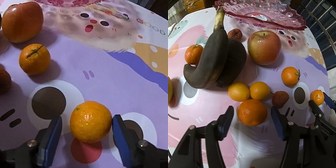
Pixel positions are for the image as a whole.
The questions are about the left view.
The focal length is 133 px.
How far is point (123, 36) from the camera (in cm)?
22.1
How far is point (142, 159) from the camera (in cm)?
6.4
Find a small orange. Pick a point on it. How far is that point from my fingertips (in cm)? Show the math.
Where the fingertips would meet: pixel (87, 119), depth ≈ 12.9 cm
Small orange: pixel (91, 121), depth ≈ 10.6 cm
Forward = object depth - fingertip depth = 10.6 - 12.9 = -2.3 cm
Right of the fingertips ≈ 0.2 cm
Down from the fingertips ≈ -0.5 cm
Distance = √(forward² + right² + down²) = √((-2.3)² + 0.2² + (-0.5)²) = 2.4 cm
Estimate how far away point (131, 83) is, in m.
0.171
